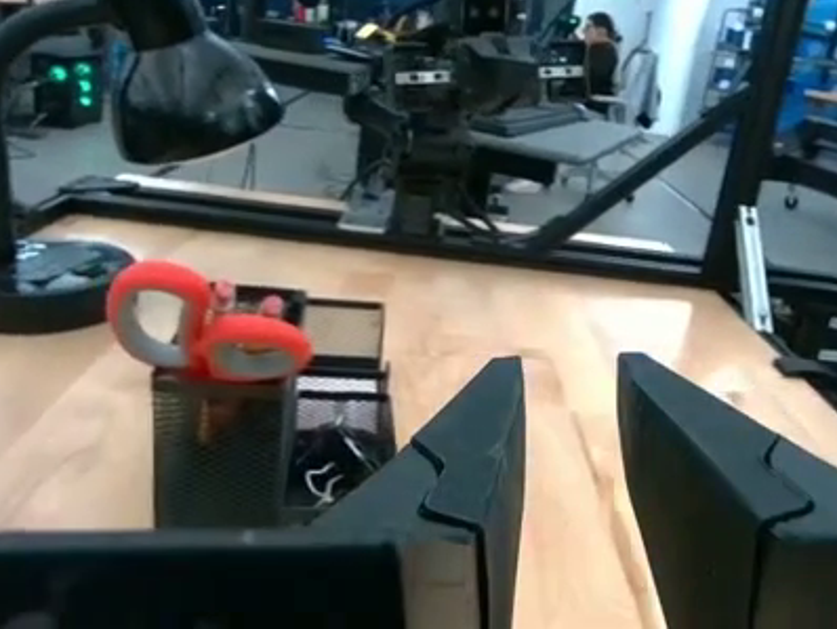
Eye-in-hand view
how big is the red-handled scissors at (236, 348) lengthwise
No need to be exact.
0.07 meters
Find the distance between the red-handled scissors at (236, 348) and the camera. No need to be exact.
0.25 meters
